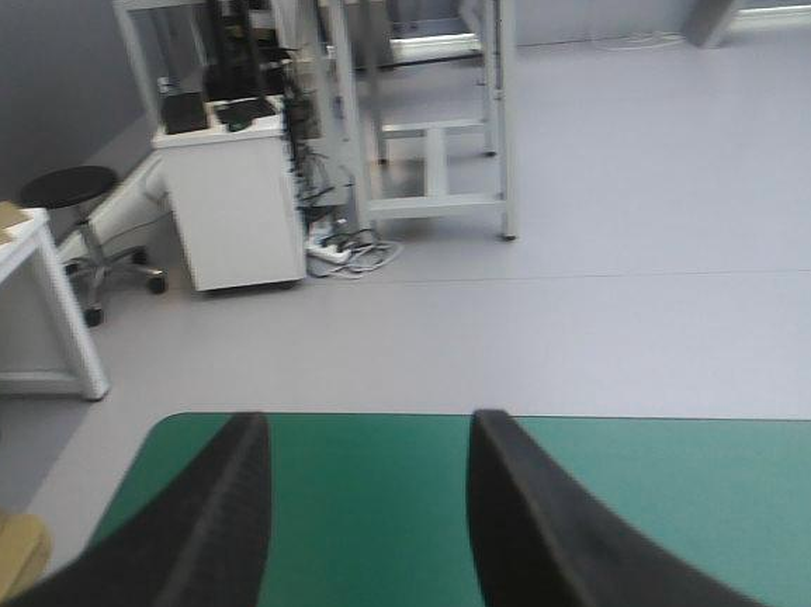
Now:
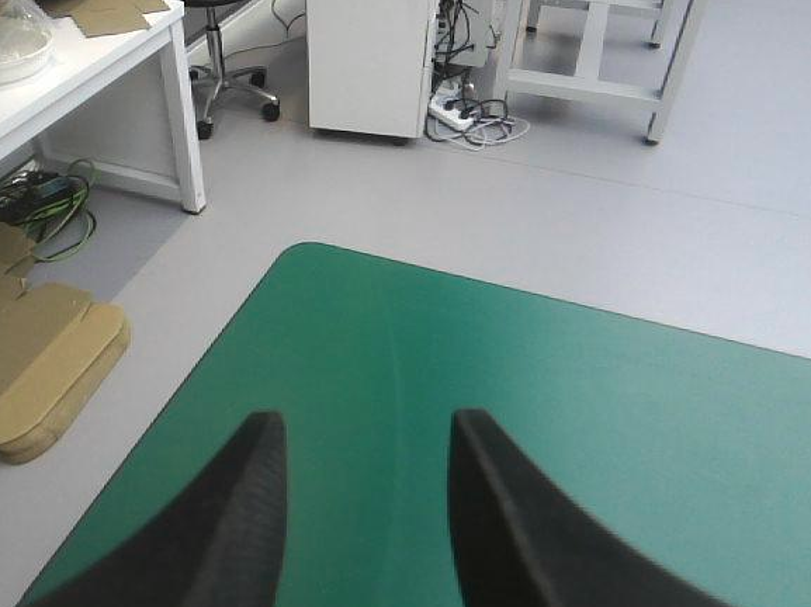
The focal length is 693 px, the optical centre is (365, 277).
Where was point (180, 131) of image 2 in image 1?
[66, 325]
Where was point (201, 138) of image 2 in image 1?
[92, 325]
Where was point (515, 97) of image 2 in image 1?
[381, 224]
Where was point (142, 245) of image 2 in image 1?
[45, 446]
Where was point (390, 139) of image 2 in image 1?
[276, 285]
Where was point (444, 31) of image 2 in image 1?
[303, 180]
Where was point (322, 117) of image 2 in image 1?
[207, 279]
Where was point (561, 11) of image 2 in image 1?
[404, 142]
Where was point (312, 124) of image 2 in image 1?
[199, 288]
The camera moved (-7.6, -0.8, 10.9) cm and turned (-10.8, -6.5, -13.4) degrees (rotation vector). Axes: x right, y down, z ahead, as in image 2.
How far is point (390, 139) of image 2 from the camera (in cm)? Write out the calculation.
Same point in image 1: (276, 285)
Lens distortion: small
With the camera's turn undone = (276, 285) rotated by (10.8, 6.5, 13.4) degrees = (370, 143)
Parallax in x = 370 - 390 = -20 px
Pixels from centre = 370 - 365 = 5 px
Depth = (focal length · move right - pixels from centre · move ahead) / parallax = (693 · (-7.6) - 5 · 10.9) / (-20) = (-5266.8 - 54.5) / (-20) = -5321.3 / (-20) = 266.1 cm
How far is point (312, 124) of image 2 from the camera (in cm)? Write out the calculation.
Same point in image 1: (199, 288)
Lens distortion: small
With the camera's turn undone = (199, 288) rotated by (10.8, 6.5, 13.4) degrees = (295, 128)
Parallax in x = 295 - 312 = -17 px
Pixels from centre = 295 - 365 = -70 px
Depth = (focal length · move right - pixels from centre · move ahead) / parallax = (693 · (-7.6) - (-70) · 10.9) / (-17) = (-5266.8 - (-763)) / (-17) = -4503.8 / (-17) = 264.9 cm
